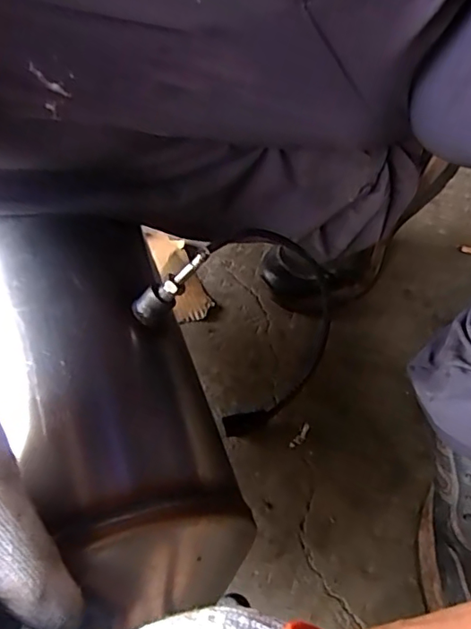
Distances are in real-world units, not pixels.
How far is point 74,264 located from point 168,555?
190 millimetres

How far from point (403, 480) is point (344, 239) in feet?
0.750

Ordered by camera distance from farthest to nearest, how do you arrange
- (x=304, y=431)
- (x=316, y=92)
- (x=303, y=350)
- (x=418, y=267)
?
(x=418, y=267), (x=303, y=350), (x=304, y=431), (x=316, y=92)

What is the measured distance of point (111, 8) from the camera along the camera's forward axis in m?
0.291

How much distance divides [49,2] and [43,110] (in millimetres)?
51

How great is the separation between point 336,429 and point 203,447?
0.217 m

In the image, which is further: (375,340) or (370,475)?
(375,340)

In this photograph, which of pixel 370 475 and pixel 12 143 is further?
pixel 370 475

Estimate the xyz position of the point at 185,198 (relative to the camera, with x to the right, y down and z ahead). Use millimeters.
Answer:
(-38, -90, 440)

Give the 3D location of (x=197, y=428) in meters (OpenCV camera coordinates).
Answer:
(-0.023, 0.071, 0.333)

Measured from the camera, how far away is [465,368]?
0.380 m

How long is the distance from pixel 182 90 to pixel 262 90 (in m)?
0.050

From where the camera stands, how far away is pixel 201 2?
28.5cm

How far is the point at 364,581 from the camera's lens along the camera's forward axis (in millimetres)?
415

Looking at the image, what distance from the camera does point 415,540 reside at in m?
0.434

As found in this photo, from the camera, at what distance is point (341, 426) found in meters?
0.511

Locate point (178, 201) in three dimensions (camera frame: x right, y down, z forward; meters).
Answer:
(-0.044, -0.088, 0.440)

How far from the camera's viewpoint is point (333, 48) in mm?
314

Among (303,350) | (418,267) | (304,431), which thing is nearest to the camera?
(304,431)

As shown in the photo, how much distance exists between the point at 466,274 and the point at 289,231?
281mm

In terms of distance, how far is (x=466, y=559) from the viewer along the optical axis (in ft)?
1.222

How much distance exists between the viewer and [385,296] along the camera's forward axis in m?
0.618
